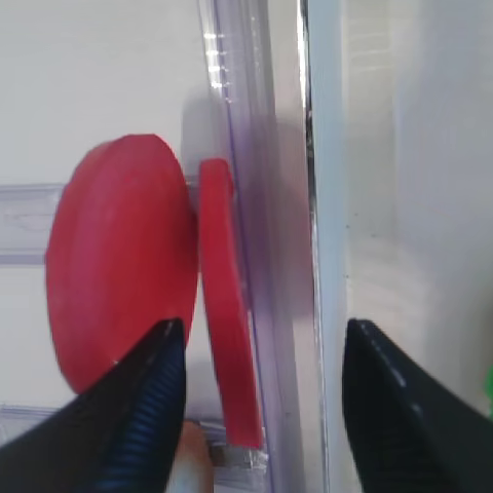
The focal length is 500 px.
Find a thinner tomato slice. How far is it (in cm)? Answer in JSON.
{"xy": [228, 338], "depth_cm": 11.7}
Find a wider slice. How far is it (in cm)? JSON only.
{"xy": [121, 277], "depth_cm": 12.8}
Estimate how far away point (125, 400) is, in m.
0.081
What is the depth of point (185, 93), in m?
0.175
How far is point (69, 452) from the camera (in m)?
0.066
